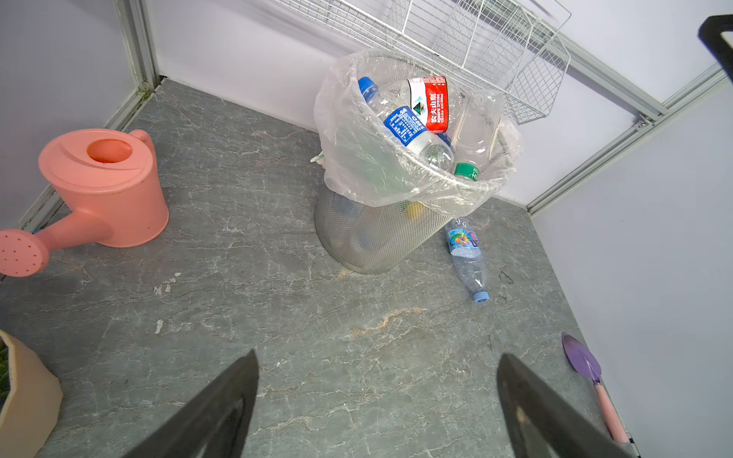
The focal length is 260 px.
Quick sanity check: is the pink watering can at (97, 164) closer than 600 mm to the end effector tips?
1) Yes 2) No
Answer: 1
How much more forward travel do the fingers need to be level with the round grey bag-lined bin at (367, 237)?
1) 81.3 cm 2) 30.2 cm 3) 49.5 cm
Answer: 2
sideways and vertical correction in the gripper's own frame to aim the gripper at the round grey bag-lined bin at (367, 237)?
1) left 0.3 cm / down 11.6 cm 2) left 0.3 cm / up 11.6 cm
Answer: 1
